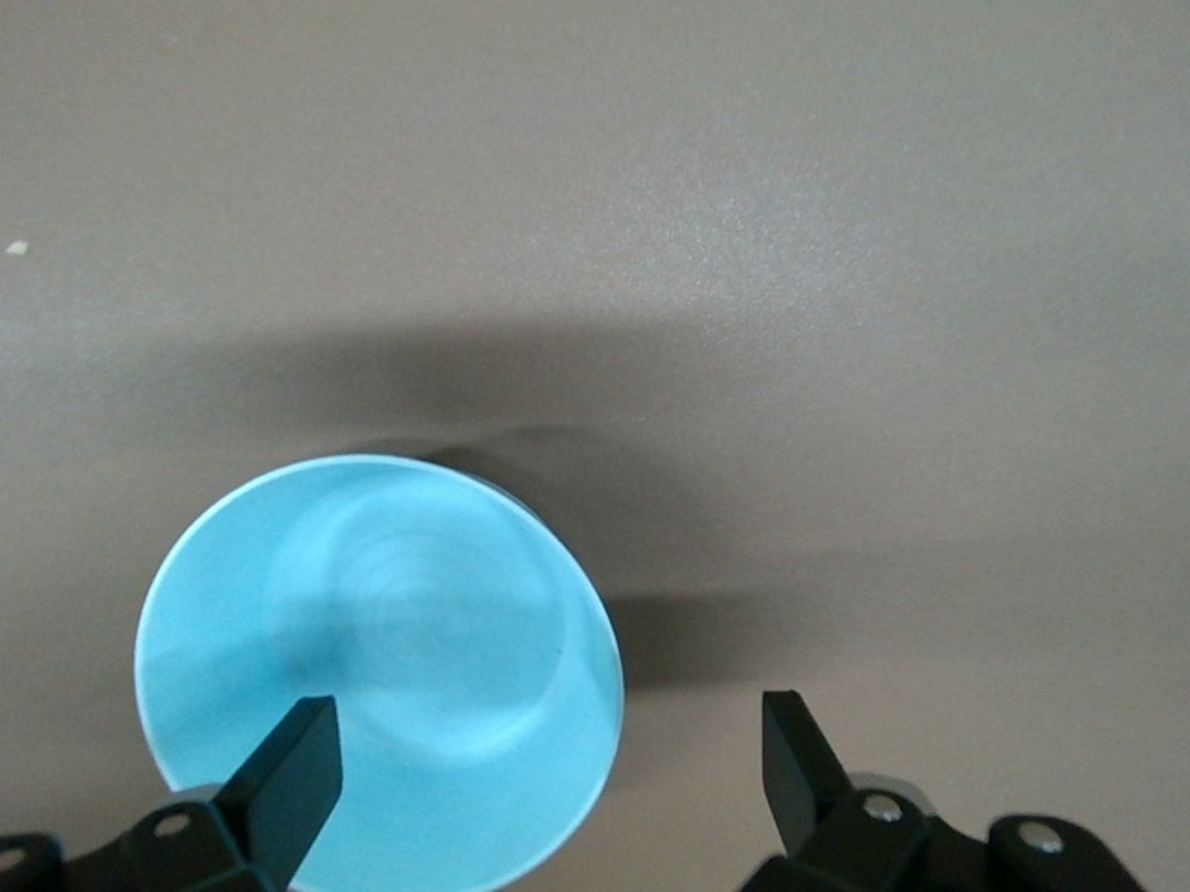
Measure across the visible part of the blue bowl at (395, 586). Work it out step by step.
True size ≈ 12.6 cm
Edges: (136, 673), (621, 673)
Size in the image = 621 − 136 = 485 px
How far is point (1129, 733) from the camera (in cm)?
22.6
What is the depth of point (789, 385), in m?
0.21
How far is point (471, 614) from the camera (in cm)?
22.3
